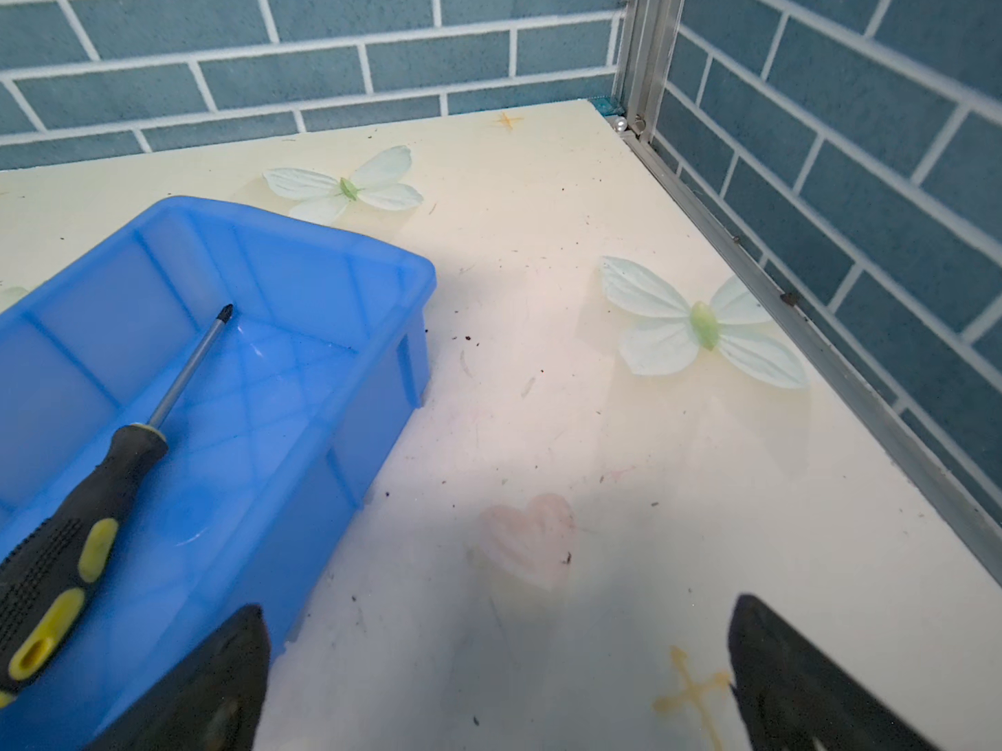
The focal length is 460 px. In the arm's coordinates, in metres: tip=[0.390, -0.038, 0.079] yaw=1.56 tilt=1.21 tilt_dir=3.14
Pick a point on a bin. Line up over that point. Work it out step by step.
Bin: pixel (362, 249)
Going straight down, the gripper lands at: (490, 683)
Error right in the picture: about -0.050 m
Error up in the picture: about 0.127 m
Picture right, in the arm's axes = (cos(yaw), sin(yaw)) = (cos(1.56), sin(1.56)) = (0.011, 1.000)
Picture up, in the arm's axes = (-sin(yaw), cos(yaw)) = (-1.000, 0.011)
Move = error right * picture right + error up * picture up = -0.050 * (0.011, 1.000) + 0.127 * (-1.000, 0.011) = (-0.128, -0.049) m
New position = tip + move = (0.390, -0.038) + (-0.128, -0.049) = (0.262, -0.087) m
Distance to move = sqrt((-0.128)^2 + (-0.049)^2) = 0.137 m
Lined up before the move (within 0.02 m)? 0.137 >= 0.02, so no
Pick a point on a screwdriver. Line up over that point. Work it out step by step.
Screwdriver: pixel (55, 554)
Going straight down, the gripper lands at: (490, 683)
Error right in the picture: about -0.138 m
Error up in the picture: about 0.027 m
Picture right, in the arm's axes = (cos(yaw), sin(yaw)) = (cos(1.56), sin(1.56)) = (0.011, 1.000)
Picture up, in the arm's axes = (-sin(yaw), cos(yaw)) = (-1.000, 0.011)
Move = error right * picture right + error up * picture up = -0.138 * (0.011, 1.000) + 0.027 * (-1.000, 0.011) = (-0.029, -0.138) m
New position = tip + move = (0.390, -0.038) + (-0.029, -0.138) = (0.361, -0.176) m
Distance to move = sqrt((-0.029)^2 + (-0.138)^2) = 0.141 m
Lined up before the move (within 0.02 m)? 0.141 >= 0.02, so no
